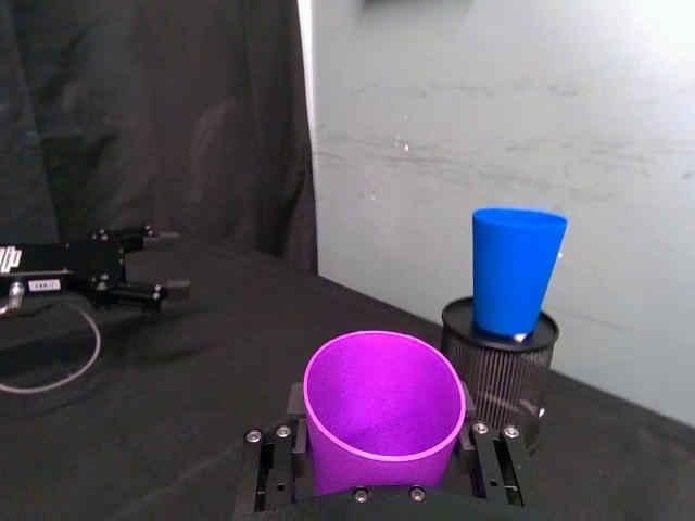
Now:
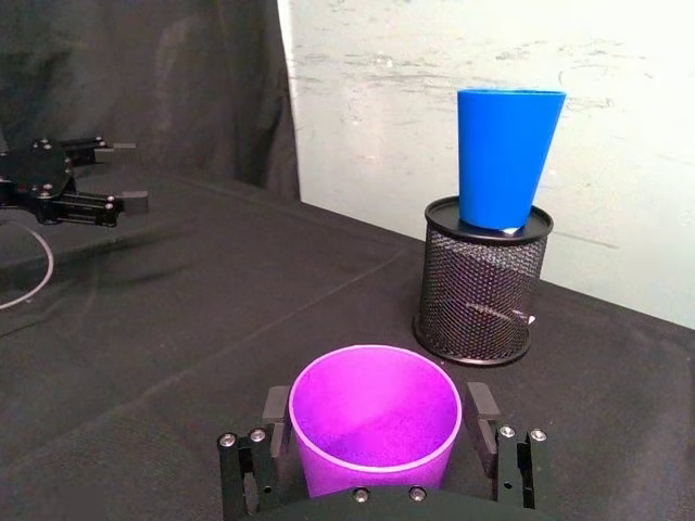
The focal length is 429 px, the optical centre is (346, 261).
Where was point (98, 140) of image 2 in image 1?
[147, 229]
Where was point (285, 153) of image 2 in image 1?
[305, 222]
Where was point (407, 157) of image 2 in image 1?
[422, 233]
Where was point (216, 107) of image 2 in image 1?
[244, 181]
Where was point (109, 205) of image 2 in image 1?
[156, 295]
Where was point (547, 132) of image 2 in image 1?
[551, 256]
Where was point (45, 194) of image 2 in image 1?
[102, 285]
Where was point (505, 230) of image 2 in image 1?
[515, 337]
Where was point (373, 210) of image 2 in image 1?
[387, 279]
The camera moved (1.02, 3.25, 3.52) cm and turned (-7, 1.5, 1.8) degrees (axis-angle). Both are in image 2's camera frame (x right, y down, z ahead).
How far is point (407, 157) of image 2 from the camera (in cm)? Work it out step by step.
In image 1: (422, 233)
Lens distortion: small
Corrected for the turn = (422, 233) rotated by (7, -1.5, -1.8) degrees = (410, 178)
Parallax in y = 178 - 157 = 21 px
Pixels from centre = 178 - 261 = -83 px
Depth = (focal length * move down - pixels from centre * move ahead) / parallax = (429 * 3.25 - (-83) * 3.52) / 21 = (1394.25 - (-292.16)) / 21 = 1686.41 / 21 = 80.3 cm
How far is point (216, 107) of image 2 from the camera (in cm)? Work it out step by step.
In image 1: (244, 181)
Lens distortion: small
Corrected for the turn = (244, 181) rotated by (7, -1.5, -1.8) degrees = (225, 128)
Parallax in y = 128 - 107 = 21 px
Pixels from centre = 128 - 261 = -133 px
Depth = (focal length * move down - pixels from centre * move ahead) / parallax = (429 * 3.25 - (-133) * 3.52) / 21 = (1394.25 - (-468.16)) / 21 = 1862.41 / 21 = 88.7 cm
